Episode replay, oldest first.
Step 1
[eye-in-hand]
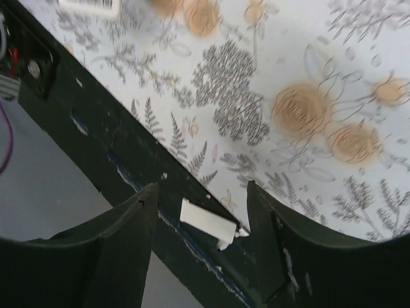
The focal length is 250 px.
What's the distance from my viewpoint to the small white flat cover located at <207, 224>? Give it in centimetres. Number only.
25.3
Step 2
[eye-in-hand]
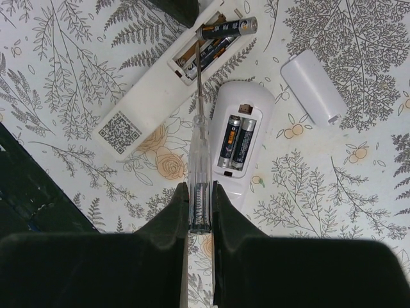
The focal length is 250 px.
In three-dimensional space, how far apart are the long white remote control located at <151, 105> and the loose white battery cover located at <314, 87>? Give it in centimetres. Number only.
12.8
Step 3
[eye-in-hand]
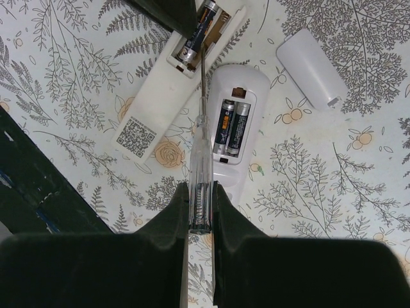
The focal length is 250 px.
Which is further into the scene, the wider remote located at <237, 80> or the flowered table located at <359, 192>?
flowered table
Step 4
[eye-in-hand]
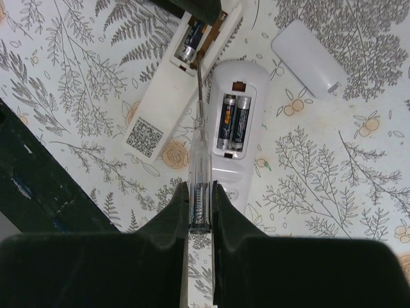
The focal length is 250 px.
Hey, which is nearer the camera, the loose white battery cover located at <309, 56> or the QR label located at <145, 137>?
loose white battery cover
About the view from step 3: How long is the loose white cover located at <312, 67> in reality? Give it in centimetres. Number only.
6.1
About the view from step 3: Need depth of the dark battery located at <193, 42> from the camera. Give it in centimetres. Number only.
17.7
